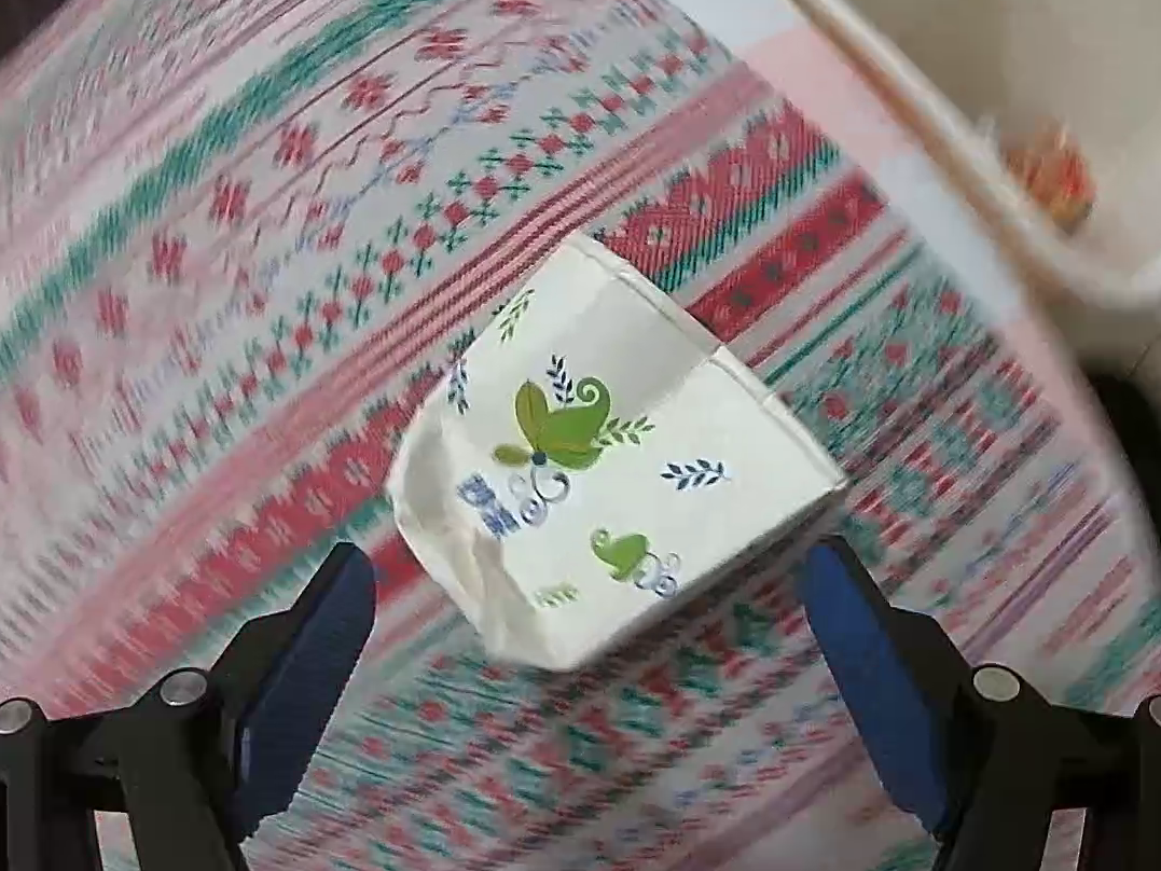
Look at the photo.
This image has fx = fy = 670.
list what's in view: A white bag-like item with a leaf print, a striped patterned cloth, two gripper fingers with blue pads, and a blurry orange-red thing in the background.
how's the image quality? Soft, with blur toward the edges
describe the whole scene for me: The wrist camera looks down at a white, slightly crumpled bag-like item with green and blue leaf prints, lying on a striped cloth in pink, red, green and white. Two black gripper fingers with blue pads reach in from the bottom corners, open and not touching it. Past the edge of the cloth at the upper right there's a pale area with a blurry orange-red object.
Between the striped cloth at pixel (195, 272) and the object at pixel (1035, 27), which is further from where the shot was taken? It's the object at pixel (1035, 27).
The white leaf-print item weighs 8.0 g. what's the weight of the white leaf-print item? 8.0 g
